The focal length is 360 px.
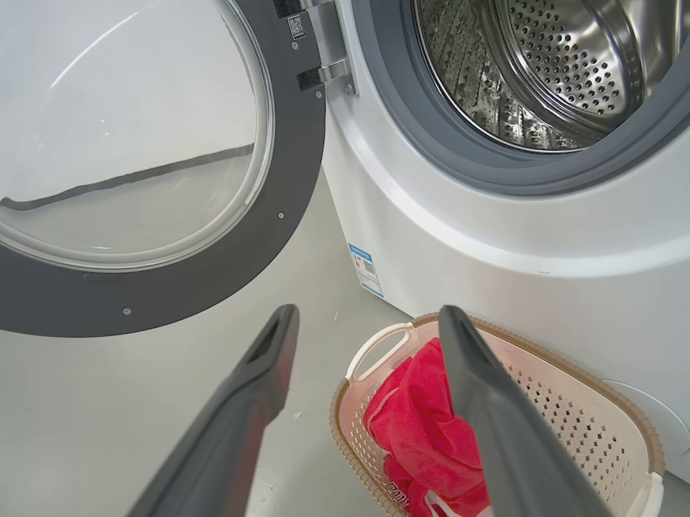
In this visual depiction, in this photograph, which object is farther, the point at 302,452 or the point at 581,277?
the point at 302,452

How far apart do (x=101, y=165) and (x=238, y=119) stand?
0.539 ft

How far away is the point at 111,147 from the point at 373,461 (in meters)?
0.469

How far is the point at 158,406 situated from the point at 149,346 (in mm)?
195

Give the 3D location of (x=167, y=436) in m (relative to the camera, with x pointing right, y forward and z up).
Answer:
(-0.311, 0.613, -0.313)

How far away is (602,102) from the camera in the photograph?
0.580 metres

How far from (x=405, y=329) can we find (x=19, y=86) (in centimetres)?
50.1

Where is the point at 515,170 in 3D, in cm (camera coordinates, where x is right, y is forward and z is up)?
(17.1, 34.3, 8.8)

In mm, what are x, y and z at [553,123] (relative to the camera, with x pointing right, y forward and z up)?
(379, 615, 245)

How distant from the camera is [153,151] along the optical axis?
1.363 ft

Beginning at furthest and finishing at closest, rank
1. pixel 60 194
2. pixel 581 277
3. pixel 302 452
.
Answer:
pixel 302 452 > pixel 60 194 > pixel 581 277

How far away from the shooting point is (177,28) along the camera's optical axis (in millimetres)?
369

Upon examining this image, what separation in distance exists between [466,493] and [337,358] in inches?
13.75

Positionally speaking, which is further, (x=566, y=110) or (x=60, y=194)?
(x=566, y=110)

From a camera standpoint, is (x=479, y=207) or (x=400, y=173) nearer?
(x=479, y=207)

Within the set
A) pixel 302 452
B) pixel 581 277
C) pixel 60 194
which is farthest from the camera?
pixel 302 452

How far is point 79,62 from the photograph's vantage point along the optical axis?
1.152ft

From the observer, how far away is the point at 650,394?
33.2 centimetres

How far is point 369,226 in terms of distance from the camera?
583mm

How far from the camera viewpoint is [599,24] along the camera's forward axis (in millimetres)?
524

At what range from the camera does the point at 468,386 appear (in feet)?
0.250

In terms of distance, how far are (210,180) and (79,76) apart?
0.166 metres

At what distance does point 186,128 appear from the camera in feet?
1.375
